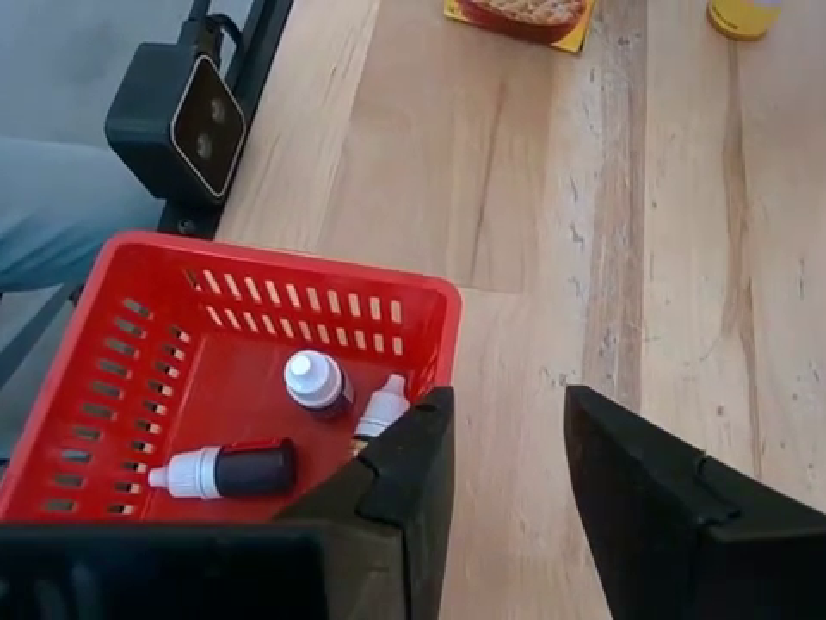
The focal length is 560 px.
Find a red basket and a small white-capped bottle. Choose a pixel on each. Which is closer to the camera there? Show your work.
Red basket: pixel (200, 310), depth ≈ 20.5 cm
Small white-capped bottle: pixel (319, 386), depth ≈ 17.5 cm
Compare the depths: 17.5 < 20.5
Closer: small white-capped bottle
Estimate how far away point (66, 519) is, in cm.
16.4
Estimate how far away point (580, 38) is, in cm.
27.0
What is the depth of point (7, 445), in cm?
81.4
